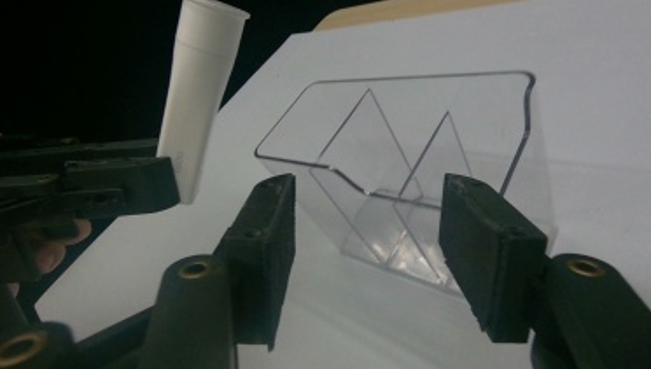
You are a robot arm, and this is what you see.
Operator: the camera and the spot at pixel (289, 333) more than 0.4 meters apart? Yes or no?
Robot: No
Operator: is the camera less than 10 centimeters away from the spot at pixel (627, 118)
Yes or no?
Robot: No
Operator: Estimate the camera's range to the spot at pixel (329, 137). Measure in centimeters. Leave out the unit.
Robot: 23.1
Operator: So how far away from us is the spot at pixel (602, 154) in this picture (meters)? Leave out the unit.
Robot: 0.217
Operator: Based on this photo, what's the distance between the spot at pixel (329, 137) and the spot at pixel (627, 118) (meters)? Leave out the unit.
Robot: 0.181
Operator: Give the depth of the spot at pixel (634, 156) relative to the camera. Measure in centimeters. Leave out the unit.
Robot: 20.7
